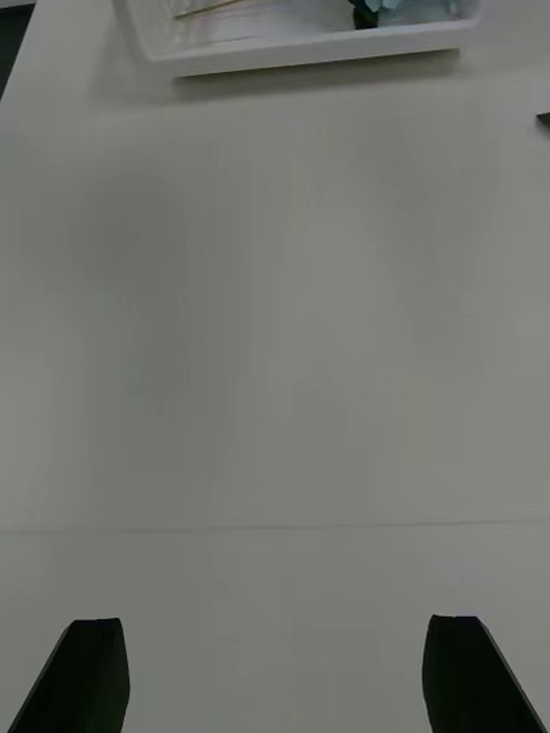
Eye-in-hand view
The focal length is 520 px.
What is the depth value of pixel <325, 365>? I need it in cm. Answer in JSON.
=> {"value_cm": 38}
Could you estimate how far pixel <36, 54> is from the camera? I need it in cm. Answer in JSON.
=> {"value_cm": 64}
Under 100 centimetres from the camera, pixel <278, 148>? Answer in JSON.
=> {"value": true}
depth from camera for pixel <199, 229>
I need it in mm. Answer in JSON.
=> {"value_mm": 463}
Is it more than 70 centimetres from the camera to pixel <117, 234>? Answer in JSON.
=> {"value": false}
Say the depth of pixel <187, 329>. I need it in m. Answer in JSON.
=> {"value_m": 0.41}
